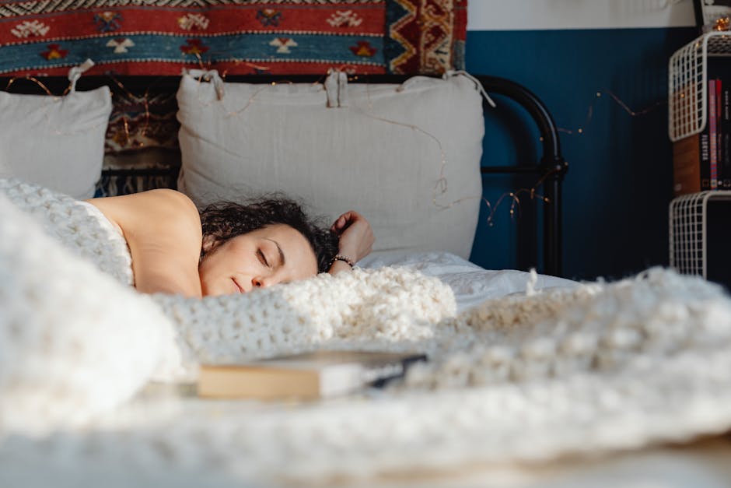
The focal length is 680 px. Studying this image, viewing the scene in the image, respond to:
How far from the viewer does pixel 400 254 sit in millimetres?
1793

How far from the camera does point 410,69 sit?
6.95 feet

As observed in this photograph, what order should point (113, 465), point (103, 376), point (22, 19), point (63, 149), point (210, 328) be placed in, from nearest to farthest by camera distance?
point (113, 465) < point (103, 376) < point (210, 328) < point (63, 149) < point (22, 19)

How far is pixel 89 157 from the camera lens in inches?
71.9

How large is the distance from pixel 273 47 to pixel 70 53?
63 cm

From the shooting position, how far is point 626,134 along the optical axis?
7.41 feet

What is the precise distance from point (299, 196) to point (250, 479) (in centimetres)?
148

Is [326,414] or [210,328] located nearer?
[326,414]

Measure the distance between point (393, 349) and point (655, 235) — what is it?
1.84 meters

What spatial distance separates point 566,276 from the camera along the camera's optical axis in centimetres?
228

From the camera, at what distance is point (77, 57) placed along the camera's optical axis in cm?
212

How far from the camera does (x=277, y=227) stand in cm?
137

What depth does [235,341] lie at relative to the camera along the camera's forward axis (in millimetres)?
716

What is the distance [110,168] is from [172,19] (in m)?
0.51

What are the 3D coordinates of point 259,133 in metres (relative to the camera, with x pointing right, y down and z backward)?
(-0.28, -0.30, -1.81)

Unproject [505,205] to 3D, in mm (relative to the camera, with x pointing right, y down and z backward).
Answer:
(460, -128, -2236)

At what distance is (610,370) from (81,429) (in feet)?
1.13

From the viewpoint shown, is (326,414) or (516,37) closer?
(326,414)

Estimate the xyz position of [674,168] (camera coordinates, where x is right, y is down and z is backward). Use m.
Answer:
(1.02, -0.25, -2.23)

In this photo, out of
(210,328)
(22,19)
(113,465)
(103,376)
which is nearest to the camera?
(113,465)

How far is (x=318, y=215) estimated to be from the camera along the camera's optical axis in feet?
5.88

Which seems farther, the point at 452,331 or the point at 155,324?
the point at 452,331

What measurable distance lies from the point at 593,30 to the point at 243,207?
1.40 meters
